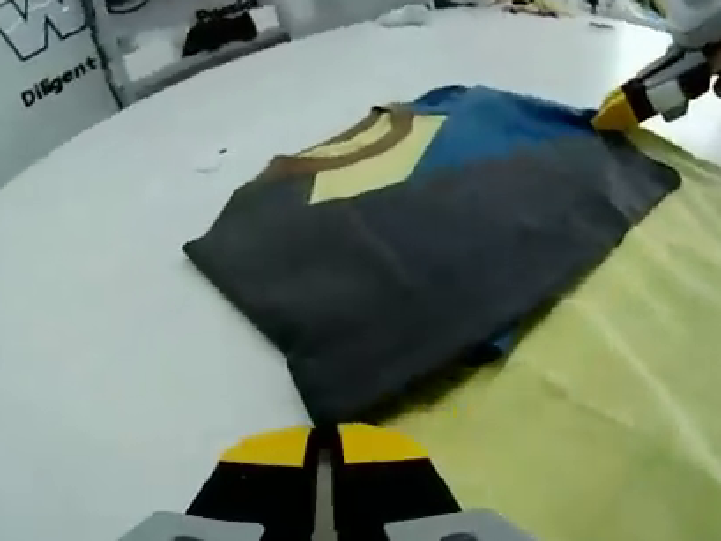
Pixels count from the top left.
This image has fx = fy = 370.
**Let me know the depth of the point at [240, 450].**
About 8.7 cm.

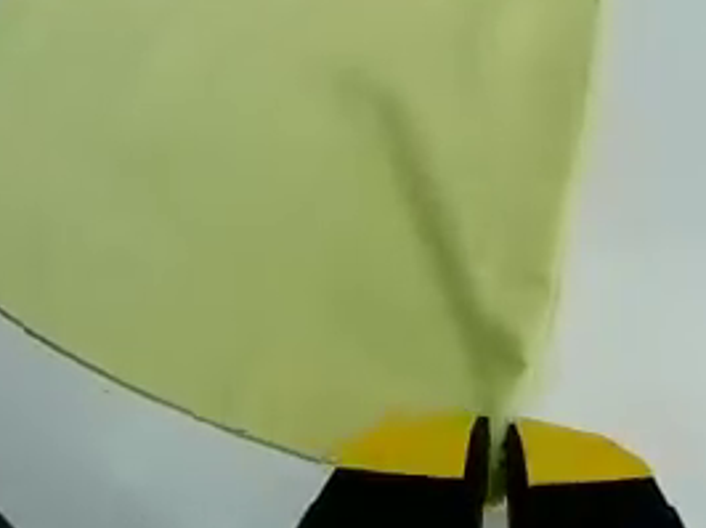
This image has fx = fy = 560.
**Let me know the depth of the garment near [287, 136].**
About 17.1 cm.

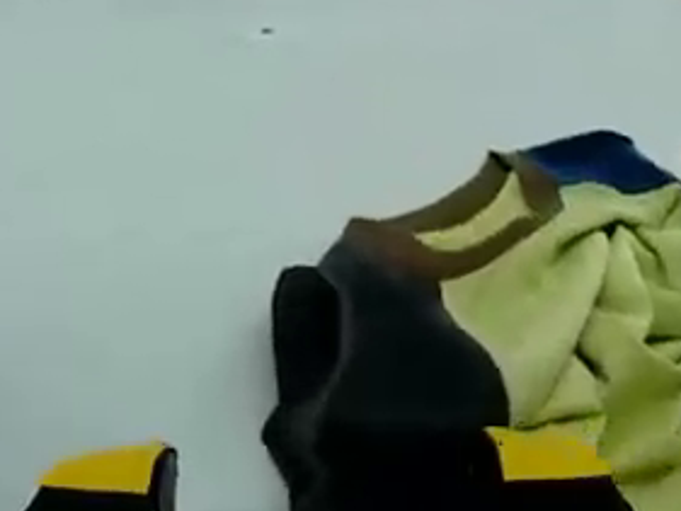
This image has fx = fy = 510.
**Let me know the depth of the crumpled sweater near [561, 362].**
About 17.1 cm.

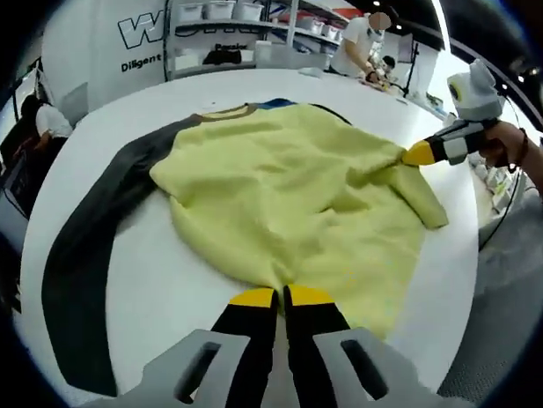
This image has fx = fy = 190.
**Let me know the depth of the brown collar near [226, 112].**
About 32.5 cm.

